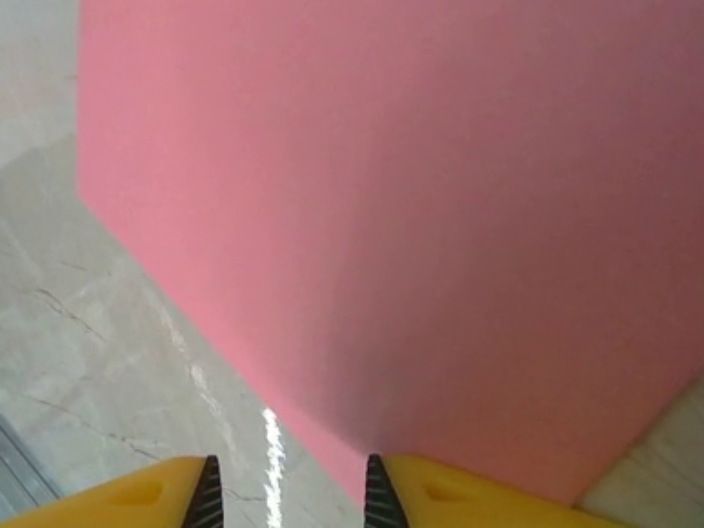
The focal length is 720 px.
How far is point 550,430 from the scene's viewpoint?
0.250ft

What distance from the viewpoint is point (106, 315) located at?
14.9 cm

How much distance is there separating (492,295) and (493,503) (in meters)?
0.022

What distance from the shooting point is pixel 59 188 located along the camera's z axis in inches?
5.51

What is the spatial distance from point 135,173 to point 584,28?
0.080m

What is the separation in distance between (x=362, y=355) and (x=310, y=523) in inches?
1.72

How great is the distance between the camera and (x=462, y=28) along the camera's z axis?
63 millimetres

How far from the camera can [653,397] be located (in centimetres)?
6.6

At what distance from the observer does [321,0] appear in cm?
7.3

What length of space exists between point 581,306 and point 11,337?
0.624 ft

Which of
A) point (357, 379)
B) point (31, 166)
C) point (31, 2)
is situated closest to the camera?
point (357, 379)

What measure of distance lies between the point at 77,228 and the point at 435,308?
0.090 m

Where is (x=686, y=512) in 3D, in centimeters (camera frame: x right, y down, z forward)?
(3.0, 2.2, 6.9)

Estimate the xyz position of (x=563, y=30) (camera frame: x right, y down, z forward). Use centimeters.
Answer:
(1.7, -1.9, 5.7)

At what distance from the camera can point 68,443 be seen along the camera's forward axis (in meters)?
0.212

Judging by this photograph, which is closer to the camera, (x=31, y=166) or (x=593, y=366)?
(x=593, y=366)

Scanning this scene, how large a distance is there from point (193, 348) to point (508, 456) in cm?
6.3

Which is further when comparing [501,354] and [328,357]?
[328,357]

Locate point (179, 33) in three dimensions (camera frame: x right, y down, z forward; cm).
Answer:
(-2.3, -3.0, 9.1)

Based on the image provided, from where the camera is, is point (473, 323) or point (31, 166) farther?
point (31, 166)

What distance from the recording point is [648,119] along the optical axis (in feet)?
0.184

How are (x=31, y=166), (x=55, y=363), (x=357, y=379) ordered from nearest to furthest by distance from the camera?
1. (x=357, y=379)
2. (x=31, y=166)
3. (x=55, y=363)

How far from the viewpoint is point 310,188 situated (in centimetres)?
8.6
